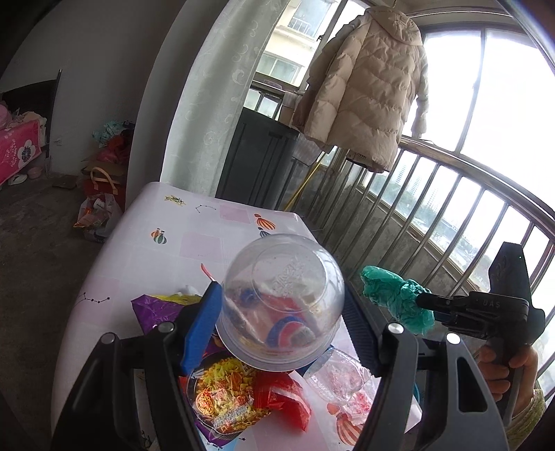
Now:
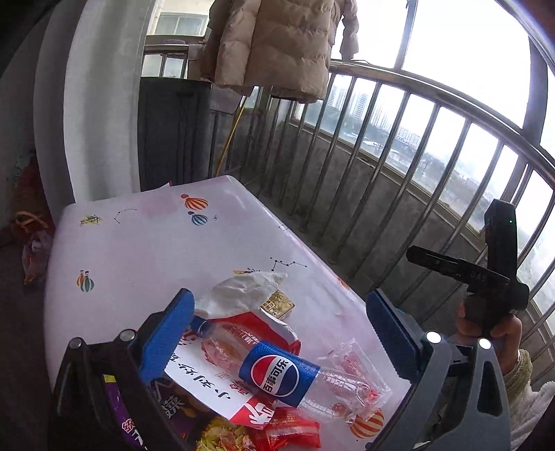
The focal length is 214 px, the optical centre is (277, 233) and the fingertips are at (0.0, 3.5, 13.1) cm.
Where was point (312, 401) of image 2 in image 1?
[319, 381]
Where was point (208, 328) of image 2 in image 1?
[253, 301]
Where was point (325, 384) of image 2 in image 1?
[329, 372]
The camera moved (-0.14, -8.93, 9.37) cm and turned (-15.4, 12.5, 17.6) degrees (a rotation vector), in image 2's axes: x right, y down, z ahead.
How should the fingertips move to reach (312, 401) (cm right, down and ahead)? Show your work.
In image 1: (319, 381)
Lens distortion: too large to triangulate
Depth by eye ≈ 20.3 cm
Right of the camera ≈ 4.3 cm
Down from the camera ≈ 20.8 cm
Offset = (right, down, depth) - fingertips = (4.3, 20.8, 20.3) - (0.0, 3.5, 13.1) = (4.3, 17.3, 7.2) cm
Between the fingers? no
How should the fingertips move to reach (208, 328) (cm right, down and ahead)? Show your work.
In image 1: (253, 301)
Lens distortion: too large to triangulate
Depth by eye ≈ 24.3 cm
Right of the camera ≈ -8.7 cm
Down from the camera ≈ 12.0 cm
Offset = (right, down, depth) - fingertips = (-8.7, 12.0, 24.3) - (0.0, 3.5, 13.1) = (-8.7, 8.5, 11.2) cm
Between the fingers? no
